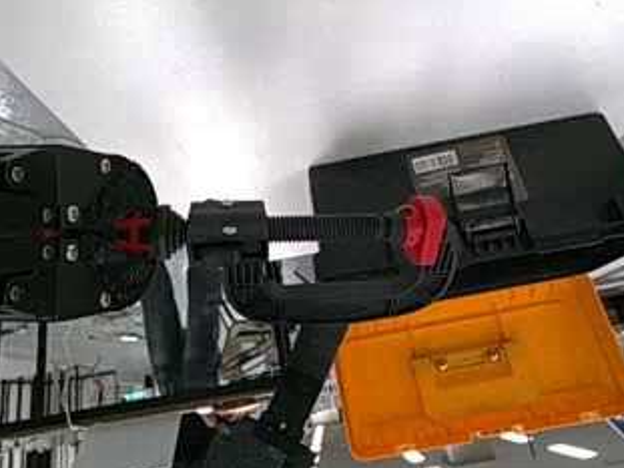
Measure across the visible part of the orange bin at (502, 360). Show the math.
True span: about 35.7 cm
Opposite edges: (342, 391), (614, 343)
Apparent span = sqrt((614 - 342)^2 + (391 - 343)^2) = 276 px
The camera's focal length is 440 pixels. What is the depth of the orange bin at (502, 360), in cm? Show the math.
Distance = focal length * true span / apparent span = 440 * 35.7 / 276 = 56.9 cm
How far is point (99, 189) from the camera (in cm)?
14.9
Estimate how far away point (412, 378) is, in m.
0.583
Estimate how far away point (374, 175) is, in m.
0.470
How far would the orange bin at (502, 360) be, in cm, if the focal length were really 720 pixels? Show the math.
Distance = focal length * true span / apparent span = 720 * 35.7 / 276 = 93.1 cm
